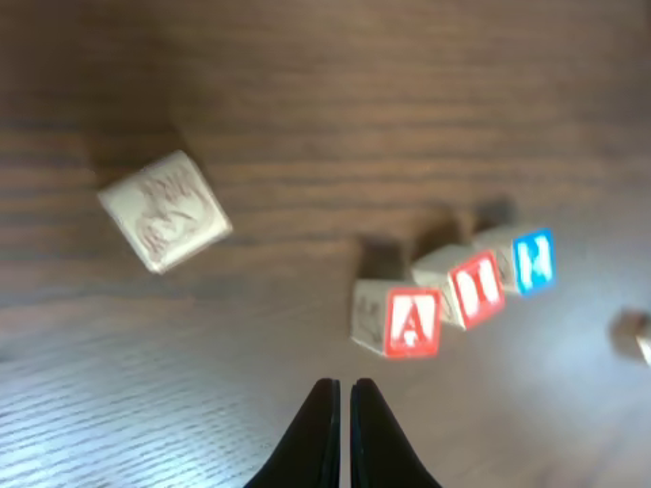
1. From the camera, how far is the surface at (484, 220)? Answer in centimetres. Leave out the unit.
25.3
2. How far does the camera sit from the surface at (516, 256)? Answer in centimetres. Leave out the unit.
22.1
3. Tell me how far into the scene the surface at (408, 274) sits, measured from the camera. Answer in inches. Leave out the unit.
9.1
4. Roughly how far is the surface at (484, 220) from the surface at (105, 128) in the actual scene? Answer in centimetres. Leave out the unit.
19.7
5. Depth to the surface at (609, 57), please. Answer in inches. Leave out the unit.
11.7
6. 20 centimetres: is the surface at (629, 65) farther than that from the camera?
Yes.
